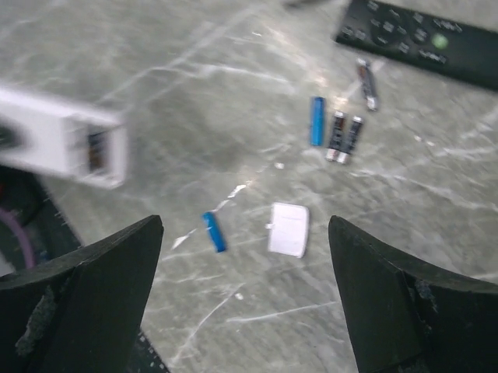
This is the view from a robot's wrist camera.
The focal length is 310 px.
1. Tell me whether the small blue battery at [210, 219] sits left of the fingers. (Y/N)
Y
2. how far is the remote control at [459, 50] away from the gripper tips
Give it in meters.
0.216 meters
